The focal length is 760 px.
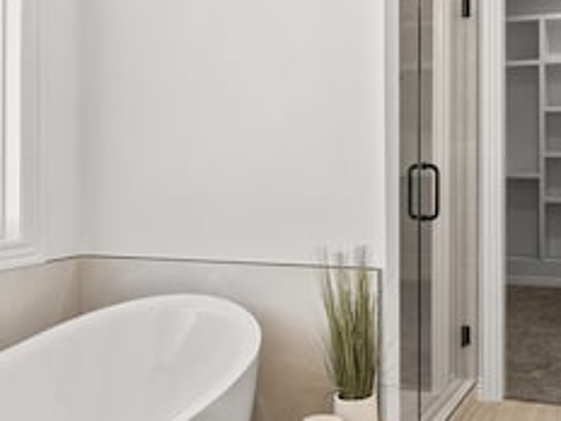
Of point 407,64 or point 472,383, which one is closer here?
point 407,64

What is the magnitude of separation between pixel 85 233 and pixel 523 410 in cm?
205

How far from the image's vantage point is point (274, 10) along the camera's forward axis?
8.24 feet

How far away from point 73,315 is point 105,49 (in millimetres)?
961

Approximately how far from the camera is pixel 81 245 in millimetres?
2960

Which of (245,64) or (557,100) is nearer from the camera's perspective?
(245,64)

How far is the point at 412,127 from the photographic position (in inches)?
109

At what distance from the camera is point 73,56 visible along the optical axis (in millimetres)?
2896

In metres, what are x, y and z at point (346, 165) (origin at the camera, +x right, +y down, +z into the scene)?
(0.22, -0.14, 2.43)

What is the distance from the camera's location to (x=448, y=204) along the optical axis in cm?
327

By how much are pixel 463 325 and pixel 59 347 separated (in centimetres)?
184

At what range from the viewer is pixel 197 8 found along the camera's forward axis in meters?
2.66

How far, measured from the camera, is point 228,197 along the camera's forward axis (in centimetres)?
264

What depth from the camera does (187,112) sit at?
8.88 feet

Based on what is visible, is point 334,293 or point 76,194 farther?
point 76,194

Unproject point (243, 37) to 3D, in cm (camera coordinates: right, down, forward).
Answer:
(-11, -58, 257)

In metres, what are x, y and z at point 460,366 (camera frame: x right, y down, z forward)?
(0.84, 0.72, 3.52)

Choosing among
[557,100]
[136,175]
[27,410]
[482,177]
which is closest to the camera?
[27,410]

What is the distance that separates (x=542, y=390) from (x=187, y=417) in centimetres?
246

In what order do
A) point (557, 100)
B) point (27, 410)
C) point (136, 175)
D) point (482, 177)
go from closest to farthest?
point (27, 410)
point (136, 175)
point (482, 177)
point (557, 100)

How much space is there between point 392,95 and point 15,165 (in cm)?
129

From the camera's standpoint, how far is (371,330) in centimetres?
224

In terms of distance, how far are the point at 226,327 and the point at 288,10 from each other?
1.02 m
